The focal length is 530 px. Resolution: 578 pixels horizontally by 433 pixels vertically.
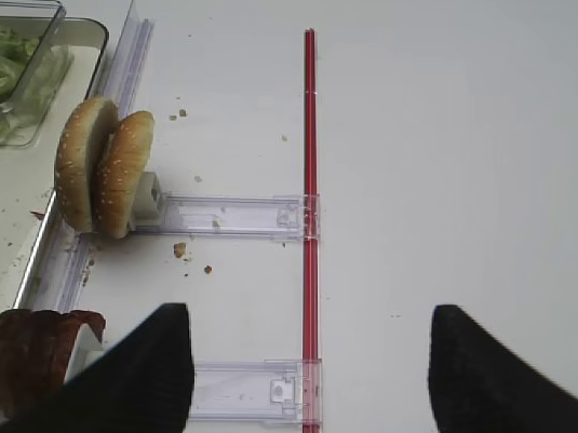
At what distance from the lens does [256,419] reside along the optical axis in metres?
0.327

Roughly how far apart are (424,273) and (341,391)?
0.345 feet

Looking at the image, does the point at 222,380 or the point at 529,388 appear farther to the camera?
the point at 222,380

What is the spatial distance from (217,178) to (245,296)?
4.22 inches

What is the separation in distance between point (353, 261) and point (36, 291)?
220mm

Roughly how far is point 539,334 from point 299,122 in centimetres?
25.4

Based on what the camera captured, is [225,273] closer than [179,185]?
Yes

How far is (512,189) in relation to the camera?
1.401ft

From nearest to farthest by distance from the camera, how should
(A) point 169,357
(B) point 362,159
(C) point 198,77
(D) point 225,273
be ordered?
(A) point 169,357 → (D) point 225,273 → (B) point 362,159 → (C) point 198,77

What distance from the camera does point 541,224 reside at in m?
0.408

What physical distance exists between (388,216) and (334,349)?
0.116 m

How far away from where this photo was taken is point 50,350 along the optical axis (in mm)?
288

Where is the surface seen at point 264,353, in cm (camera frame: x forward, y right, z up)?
(34.9, -1.6, -8.9)

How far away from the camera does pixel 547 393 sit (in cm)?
8.0

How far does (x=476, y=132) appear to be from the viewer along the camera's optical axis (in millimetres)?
462

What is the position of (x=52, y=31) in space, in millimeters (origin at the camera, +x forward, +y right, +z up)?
(467, -205, 161)

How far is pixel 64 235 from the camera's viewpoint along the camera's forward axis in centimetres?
39.6

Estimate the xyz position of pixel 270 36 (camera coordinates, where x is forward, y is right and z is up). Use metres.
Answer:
(0.531, -0.019, 0.183)

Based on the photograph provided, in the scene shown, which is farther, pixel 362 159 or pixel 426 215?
pixel 362 159

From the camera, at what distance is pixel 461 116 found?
472 mm

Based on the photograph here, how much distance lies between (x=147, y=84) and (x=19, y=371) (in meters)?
0.286

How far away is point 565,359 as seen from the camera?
1.144 feet

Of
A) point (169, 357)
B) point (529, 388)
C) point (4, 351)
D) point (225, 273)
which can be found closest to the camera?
point (529, 388)
